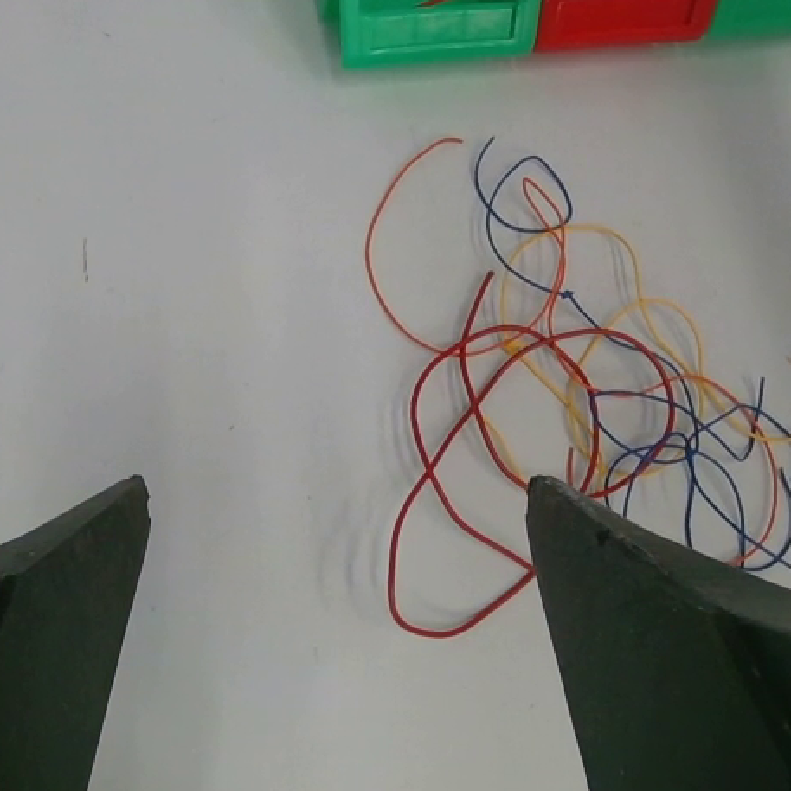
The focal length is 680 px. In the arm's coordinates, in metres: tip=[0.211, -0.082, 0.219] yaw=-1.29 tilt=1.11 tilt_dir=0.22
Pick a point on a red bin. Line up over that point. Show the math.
Red bin: at (582, 18)
Going straight down, the gripper lands at: (287, 533)
Offset right in the image ~ 0.173 m
Offset up in the image ~ 0.306 m
Image right, in the arm's axes = (cos(yaw), sin(yaw)) = (cos(-1.29), sin(-1.29)) = (0.277, -0.961)
Image up, in the arm's axes = (-sin(yaw), cos(yaw)) = (0.961, 0.277)
Move = offset right * image right + offset up * image up = 0.173 * (0.277, -0.961) + 0.306 * (0.961, 0.277) = (0.342, -0.081) m
New position = tip + move = (0.211, -0.082) + (0.342, -0.081) = (0.553, -0.163) m
Distance to move = sqrt(0.342**2 + (-0.081)**2) = 0.351 m
Lined up before moving (within 0.02 m)? 0.351 >= 0.02, so no
